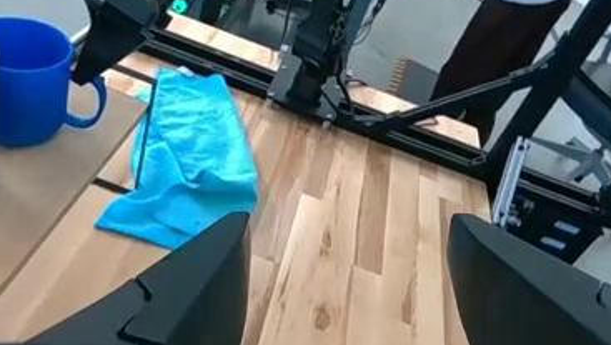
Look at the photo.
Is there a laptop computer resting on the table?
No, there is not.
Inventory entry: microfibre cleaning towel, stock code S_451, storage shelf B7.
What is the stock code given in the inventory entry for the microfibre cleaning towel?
The stock code given is S_451.
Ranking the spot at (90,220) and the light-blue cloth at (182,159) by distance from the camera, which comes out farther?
The light-blue cloth at (182,159).
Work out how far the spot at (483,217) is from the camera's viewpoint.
Roughly 35.5 inches.
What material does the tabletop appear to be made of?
It appears to be wood.
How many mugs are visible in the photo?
There is one mug visible.
